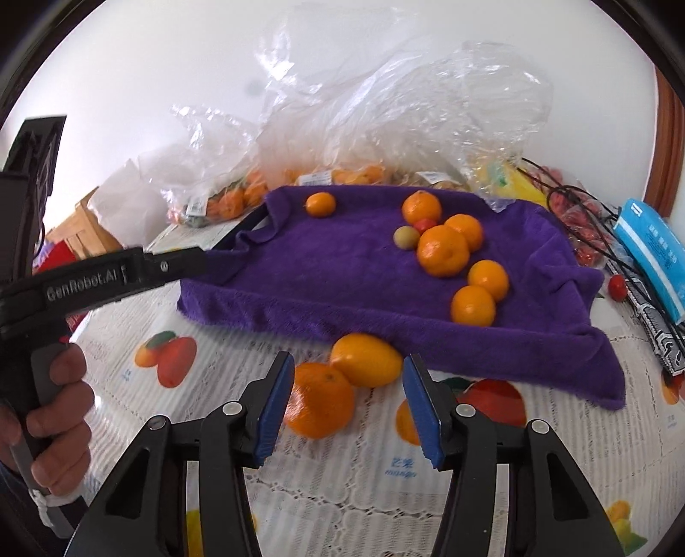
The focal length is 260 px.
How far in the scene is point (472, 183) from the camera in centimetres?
22.3

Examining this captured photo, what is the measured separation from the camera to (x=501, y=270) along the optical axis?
0.175m

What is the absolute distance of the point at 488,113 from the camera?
188mm

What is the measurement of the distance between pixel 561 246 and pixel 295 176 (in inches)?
13.42

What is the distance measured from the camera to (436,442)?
2.64 inches

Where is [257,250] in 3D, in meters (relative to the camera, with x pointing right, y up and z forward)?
(-0.100, 0.047, 0.280)

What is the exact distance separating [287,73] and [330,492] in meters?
0.277

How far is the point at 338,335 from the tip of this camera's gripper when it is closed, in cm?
3.7

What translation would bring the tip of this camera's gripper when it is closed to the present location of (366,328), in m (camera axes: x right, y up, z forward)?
(0.010, 0.015, 0.026)

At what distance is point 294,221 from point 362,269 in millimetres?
135

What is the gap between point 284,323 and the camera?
0.176m

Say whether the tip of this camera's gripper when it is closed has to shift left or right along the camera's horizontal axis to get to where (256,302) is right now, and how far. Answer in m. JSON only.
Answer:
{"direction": "left", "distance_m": 0.064}

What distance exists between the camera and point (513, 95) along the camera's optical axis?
0.155 metres

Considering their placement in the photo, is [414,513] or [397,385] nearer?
[414,513]

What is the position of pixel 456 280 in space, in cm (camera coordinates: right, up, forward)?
(9.2, 1.0, 20.9)

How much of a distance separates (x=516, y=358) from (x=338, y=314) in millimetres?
114

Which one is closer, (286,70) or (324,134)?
(286,70)

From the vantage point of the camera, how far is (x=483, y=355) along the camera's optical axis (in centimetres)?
13.8

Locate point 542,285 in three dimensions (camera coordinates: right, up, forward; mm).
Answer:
(163, 5, 177)

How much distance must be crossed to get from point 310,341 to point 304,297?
0.045m

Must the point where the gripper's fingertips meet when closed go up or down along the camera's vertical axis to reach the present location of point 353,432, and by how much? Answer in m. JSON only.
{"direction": "down", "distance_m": 0.044}

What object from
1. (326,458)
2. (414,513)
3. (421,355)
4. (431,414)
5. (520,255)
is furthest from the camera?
(520,255)

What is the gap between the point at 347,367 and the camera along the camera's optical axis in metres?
0.144

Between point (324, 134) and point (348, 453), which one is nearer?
point (348, 453)

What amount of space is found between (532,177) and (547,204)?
6.8cm

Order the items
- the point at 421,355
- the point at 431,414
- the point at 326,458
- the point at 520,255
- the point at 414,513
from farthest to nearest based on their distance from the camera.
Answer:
the point at 520,255
the point at 421,355
the point at 326,458
the point at 414,513
the point at 431,414

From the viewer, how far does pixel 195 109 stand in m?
0.230
